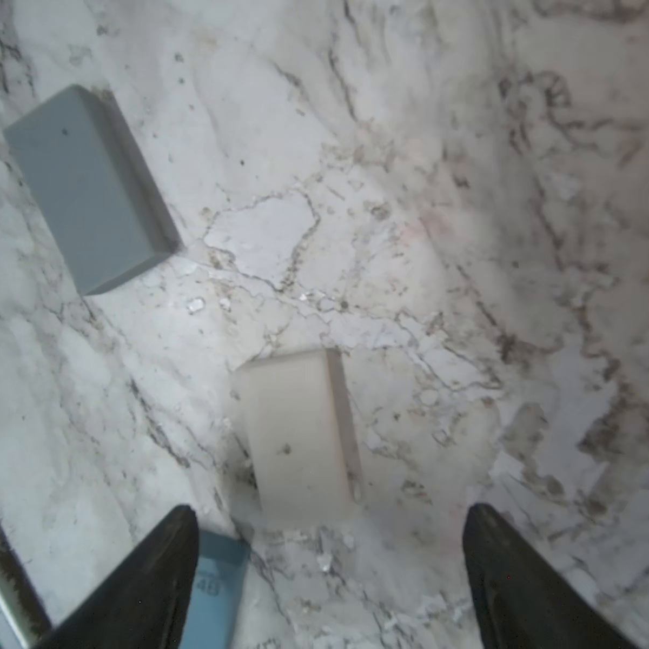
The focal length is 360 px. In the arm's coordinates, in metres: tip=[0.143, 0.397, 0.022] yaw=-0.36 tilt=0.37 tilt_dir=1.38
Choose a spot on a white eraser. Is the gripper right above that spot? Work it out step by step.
White eraser: pixel (299, 447)
Going straight down, the gripper lands at: (324, 517)
Offset right in the picture ~ -0.007 m
Offset up in the picture ~ 0.019 m
Picture right, in the arm's axes = (cos(yaw), sin(yaw)) = (cos(-0.36), sin(-0.36)) = (0.936, -0.352)
Picture up, in the arm's axes = (-sin(yaw), cos(yaw)) = (0.352, 0.936)
Move = offset right * picture right + offset up * picture up = -0.007 * (0.936, -0.352) + 0.019 * (0.352, 0.936) = (0.000, 0.020) m
Target = tip + move = (0.143, 0.397) + (0.000, 0.020) = (0.143, 0.417) m
Length of the move = sqrt(0.000**2 + 0.020**2) = 0.02000 m
Lined up (within 0.02 m)? 0.02000 >= 0.02, so no
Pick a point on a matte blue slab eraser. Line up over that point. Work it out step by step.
Matte blue slab eraser: pixel (209, 627)
Going straight down, the gripper lands at: (324, 517)
Offset right in the picture ~ -0.035 m
Offset up in the picture ~ -0.036 m
Picture right, in the arm's axes = (cos(yaw), sin(yaw)) = (cos(-0.36), sin(-0.36)) = (0.936, -0.352)
Picture up, in the arm's axes = (-sin(yaw), cos(yaw)) = (0.352, 0.936)
Move = offset right * picture right + offset up * picture up = -0.035 * (0.936, -0.352) + (-0.036) * (0.352, 0.936) = (-0.045, -0.021) m
Target = tip + move = (0.143, 0.397) + (-0.045, -0.021) = (0.098, 0.376) m
Length of the move = sqrt((-0.045)**2 + (-0.021)**2) = 0.050 m
Lined up to begin with (within 0.02 m)? 0.050 >= 0.02, so no
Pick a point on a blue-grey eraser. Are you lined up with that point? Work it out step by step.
Blue-grey eraser: pixel (93, 190)
Going straight down, the gripper lands at: (324, 517)
Offset right in the picture ~ -0.061 m
Offset up in the picture ~ 0.082 m
Picture right, in the arm's axes = (cos(yaw), sin(yaw)) = (cos(-0.36), sin(-0.36)) = (0.936, -0.352)
Picture up, in the arm's axes = (-sin(yaw), cos(yaw)) = (0.352, 0.936)
Move = offset right * picture right + offset up * picture up = -0.061 * (0.936, -0.352) + 0.082 * (0.352, 0.936) = (-0.028, 0.098) m
Target = tip + move = (0.143, 0.397) + (-0.028, 0.098) = (0.115, 0.495) m
Length of the move = sqrt((-0.028)**2 + 0.098**2) = 0.102 m
Lined up (within 0.02 m)? 0.102 >= 0.02, so no
